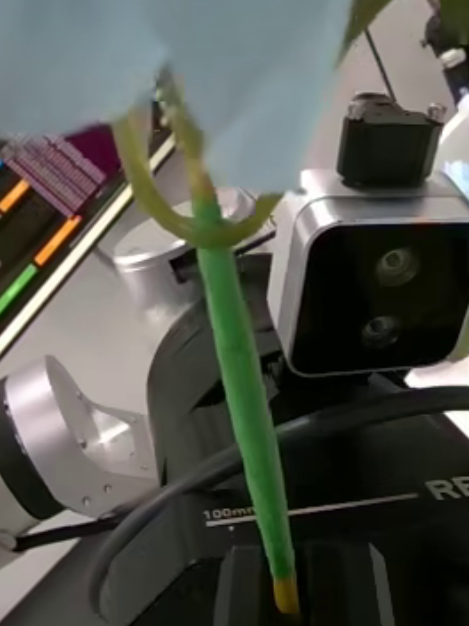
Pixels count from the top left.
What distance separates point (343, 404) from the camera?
16.8 centimeters

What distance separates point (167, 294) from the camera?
29.6 centimeters

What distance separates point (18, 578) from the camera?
256.5 centimeters

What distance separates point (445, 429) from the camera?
17.9 centimeters

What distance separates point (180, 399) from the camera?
21.4 centimeters

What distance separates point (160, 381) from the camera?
24.0 centimeters

